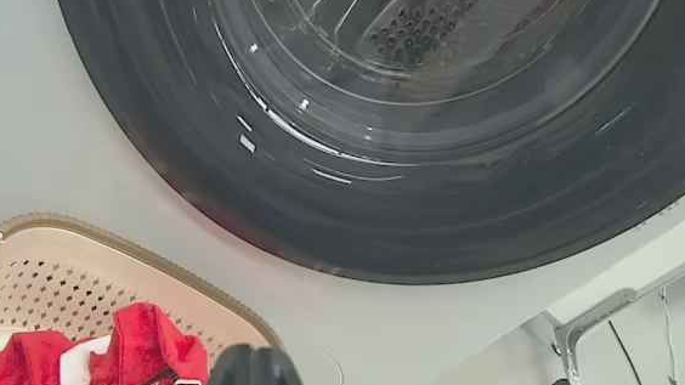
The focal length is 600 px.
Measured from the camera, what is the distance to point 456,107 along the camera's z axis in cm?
48.4

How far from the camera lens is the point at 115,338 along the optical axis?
0.41m

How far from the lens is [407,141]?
18.90 inches

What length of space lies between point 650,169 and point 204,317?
0.36 metres

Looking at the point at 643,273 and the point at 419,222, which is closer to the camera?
the point at 419,222

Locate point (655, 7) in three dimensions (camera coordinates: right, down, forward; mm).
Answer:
(190, -110, 414)

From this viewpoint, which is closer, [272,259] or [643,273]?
[272,259]

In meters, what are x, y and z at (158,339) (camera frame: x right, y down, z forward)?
(-0.130, 0.103, 0.400)

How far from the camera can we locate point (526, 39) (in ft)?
1.51

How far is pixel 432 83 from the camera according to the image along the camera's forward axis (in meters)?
0.48

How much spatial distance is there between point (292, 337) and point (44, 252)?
242mm

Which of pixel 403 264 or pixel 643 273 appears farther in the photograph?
pixel 643 273

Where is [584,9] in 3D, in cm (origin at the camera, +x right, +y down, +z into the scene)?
(15.7, -11.7, 44.1)

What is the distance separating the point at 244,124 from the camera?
1.415 ft

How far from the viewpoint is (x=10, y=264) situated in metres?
0.44

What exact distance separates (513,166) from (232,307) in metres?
0.26

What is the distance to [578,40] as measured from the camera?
0.45 metres

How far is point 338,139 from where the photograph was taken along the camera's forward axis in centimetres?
47.6

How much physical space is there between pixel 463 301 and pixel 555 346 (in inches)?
37.79

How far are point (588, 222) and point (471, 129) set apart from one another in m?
0.11

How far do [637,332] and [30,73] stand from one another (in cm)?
205.5
